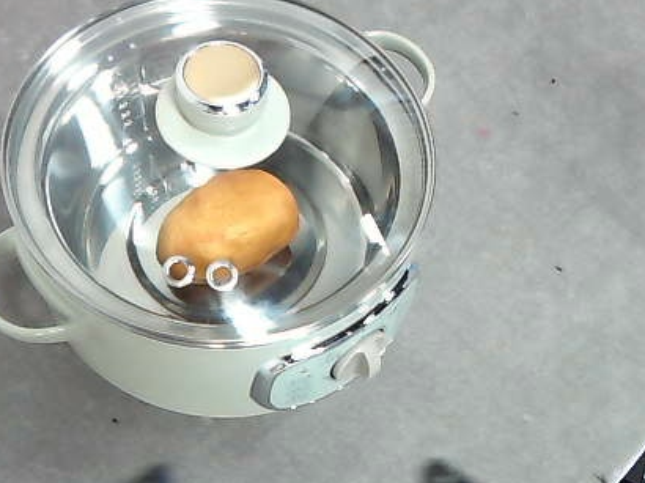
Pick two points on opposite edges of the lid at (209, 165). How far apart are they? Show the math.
Real span ~ 23.8 cm
Endpoints: (4, 153), (431, 180)
Span in pixels = sqrt((431 - 4)**2 + (180 - 153)**2) = 428 px
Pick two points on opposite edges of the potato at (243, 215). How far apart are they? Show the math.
Real span ~ 8.1 cm
Endpoints: (184, 255), (287, 187)
Span in pixels = sqrt((287 - 184)**2 + (255 - 187)**2) = 123 px
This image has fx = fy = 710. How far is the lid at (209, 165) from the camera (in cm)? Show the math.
Distance = focal length * real span / span in pixels = 710 * 23.8 / 428 = 39.5 cm
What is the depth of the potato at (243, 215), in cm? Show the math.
Distance = focal length * real span / span in pixels = 710 * 8.1 / 123 = 46.8 cm
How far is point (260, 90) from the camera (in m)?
0.353
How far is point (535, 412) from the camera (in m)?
0.505
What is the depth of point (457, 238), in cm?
55.8
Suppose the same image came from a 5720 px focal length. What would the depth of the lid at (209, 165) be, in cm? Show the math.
Distance = focal length * real span / span in pixels = 5720 * 23.8 / 428 = 318.1 cm
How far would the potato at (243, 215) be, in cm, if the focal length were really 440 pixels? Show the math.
Distance = focal length * real span / span in pixels = 440 * 8.1 / 123 = 29.0 cm
